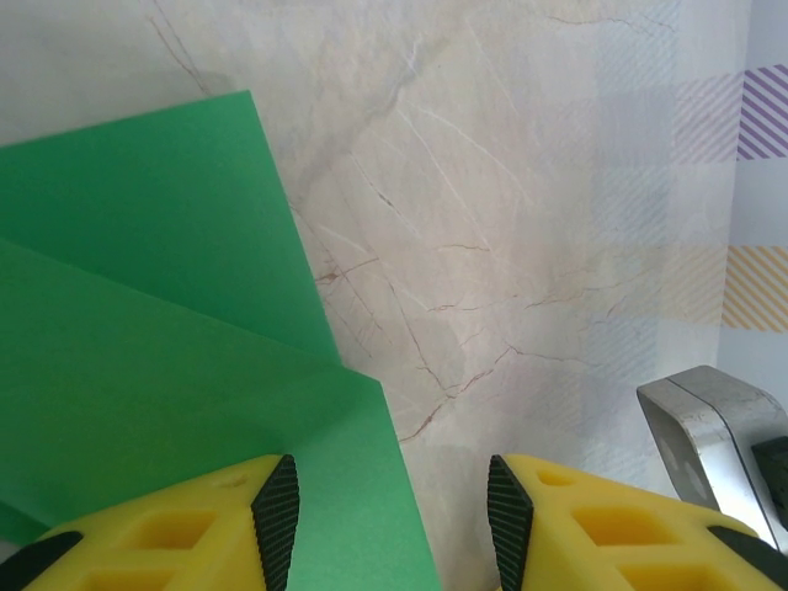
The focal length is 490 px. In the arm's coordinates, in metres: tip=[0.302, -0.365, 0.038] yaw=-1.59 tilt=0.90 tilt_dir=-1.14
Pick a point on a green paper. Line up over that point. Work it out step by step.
Green paper: at (165, 202)
Going straight down, the gripper lands at: (332, 455)
Error right in the picture ~ -0.031 m
Error up in the picture ~ 0.052 m
Picture right, in the arm's axes = (cos(yaw), sin(yaw)) = (cos(-1.59), sin(-1.59)) = (-0.019, -1.000)
Picture up, in the arm's axes = (-sin(yaw), cos(yaw)) = (1.000, -0.019)
Move = error right * picture right + error up * picture up = -0.031 * (-0.019, -1.000) + 0.052 * (1.000, -0.019) = (0.053, 0.030) m
New position = tip + move = (0.302, -0.365) + (0.053, 0.030) = (0.355, -0.335) m
Length of the move = sqrt(0.053**2 + 0.030**2) = 0.061 m
Lined up to begin with (within 0.02 m)? 0.061 >= 0.02, so no
